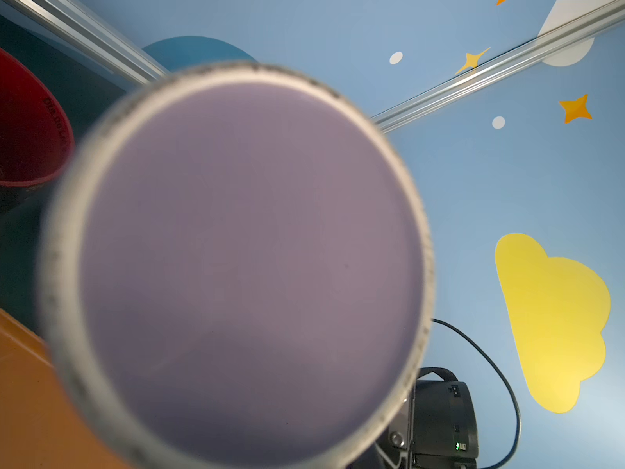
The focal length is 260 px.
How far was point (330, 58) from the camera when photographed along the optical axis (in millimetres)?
482

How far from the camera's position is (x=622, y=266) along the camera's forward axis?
0.499m

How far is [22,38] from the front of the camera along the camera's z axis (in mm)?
331

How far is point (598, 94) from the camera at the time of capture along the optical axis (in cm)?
54.6

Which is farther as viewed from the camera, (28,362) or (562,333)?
(562,333)

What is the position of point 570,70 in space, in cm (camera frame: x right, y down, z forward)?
(54.0, -31.6, 56.6)

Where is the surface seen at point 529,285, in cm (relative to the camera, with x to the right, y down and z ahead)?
(47.5, 10.4, 55.1)

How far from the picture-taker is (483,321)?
575 mm

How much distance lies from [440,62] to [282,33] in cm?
33.5

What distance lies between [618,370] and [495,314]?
229mm

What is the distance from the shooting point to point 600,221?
1.709 feet

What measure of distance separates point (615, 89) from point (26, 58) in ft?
3.134

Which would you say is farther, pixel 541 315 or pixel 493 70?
pixel 493 70

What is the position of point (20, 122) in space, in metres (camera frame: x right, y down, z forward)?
(-0.241, -0.085, 0.234)

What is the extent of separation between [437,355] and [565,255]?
0.336 meters

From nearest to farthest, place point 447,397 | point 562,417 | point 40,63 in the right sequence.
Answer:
1. point 447,397
2. point 40,63
3. point 562,417

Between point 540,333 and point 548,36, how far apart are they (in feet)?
1.863

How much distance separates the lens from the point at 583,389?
49.7 cm

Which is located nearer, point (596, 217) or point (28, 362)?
point (28, 362)

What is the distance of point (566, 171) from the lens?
0.550m

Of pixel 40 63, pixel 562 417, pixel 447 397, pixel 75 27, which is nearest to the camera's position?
pixel 447 397

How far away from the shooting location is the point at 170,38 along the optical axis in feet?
1.271

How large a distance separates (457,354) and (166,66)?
0.764 metres
